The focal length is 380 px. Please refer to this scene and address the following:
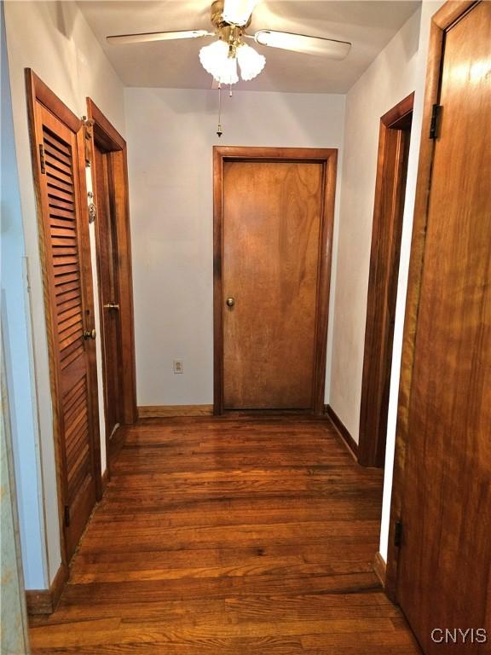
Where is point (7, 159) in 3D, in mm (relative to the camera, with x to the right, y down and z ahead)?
(-732, -517, 1180)

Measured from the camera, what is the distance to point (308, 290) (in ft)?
10.0

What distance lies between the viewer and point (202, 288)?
2.95 metres

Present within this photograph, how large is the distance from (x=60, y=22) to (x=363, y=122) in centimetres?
174

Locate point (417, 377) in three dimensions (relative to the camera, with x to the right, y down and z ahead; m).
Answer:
(0.59, 0.17, 1.33)

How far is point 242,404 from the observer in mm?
3203

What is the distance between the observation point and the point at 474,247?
104cm

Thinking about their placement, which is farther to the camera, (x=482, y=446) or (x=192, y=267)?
(x=192, y=267)

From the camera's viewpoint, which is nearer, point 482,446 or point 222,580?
point 482,446

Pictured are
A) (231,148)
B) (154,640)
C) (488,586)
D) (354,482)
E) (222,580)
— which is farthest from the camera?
(231,148)

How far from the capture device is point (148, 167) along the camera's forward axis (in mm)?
2760

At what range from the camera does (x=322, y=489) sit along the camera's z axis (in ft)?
7.23

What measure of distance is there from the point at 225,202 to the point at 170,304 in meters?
0.88

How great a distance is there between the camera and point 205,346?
304 centimetres

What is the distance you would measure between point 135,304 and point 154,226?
608 millimetres

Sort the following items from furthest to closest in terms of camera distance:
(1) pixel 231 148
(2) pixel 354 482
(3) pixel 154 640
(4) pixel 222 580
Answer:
1. (1) pixel 231 148
2. (2) pixel 354 482
3. (4) pixel 222 580
4. (3) pixel 154 640

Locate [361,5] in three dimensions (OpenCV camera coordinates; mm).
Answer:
(515, -1425, 1701)

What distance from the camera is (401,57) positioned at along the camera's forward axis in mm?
1914

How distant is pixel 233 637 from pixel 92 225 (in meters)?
1.89

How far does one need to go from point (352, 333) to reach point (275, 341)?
68 centimetres

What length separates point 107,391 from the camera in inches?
107

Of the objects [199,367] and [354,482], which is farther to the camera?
[199,367]

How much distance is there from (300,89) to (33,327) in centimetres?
238
